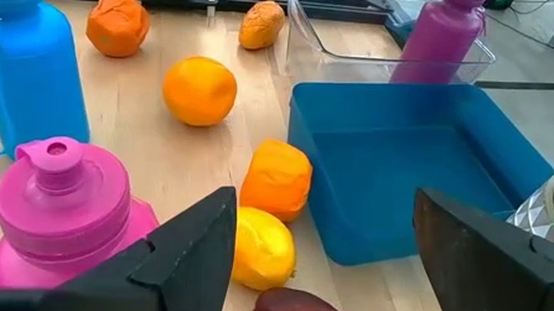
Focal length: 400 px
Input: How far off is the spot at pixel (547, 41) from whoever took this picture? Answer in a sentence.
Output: The distance between the lens and the spot at pixel (547, 41) is 114.9 in.
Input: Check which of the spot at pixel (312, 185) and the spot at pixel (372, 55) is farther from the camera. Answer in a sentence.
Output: Of the spot at pixel (312, 185) and the spot at pixel (372, 55), the one with the larger depth is the spot at pixel (372, 55).
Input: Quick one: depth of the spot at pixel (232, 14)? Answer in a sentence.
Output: Measured from the camera, the spot at pixel (232, 14) is 24.8 in away.
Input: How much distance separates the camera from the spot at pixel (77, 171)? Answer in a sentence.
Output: As far as I can tell, the spot at pixel (77, 171) is 6.0 in from the camera.
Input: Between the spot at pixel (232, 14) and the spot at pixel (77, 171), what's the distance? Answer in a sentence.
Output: The distance from the spot at pixel (232, 14) to the spot at pixel (77, 171) is 20.9 in.
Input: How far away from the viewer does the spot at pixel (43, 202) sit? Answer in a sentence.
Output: The range from the camera to the spot at pixel (43, 202) is 5.9 in.
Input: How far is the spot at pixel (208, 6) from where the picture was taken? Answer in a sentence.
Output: The spot at pixel (208, 6) is at a depth of 23.6 in.
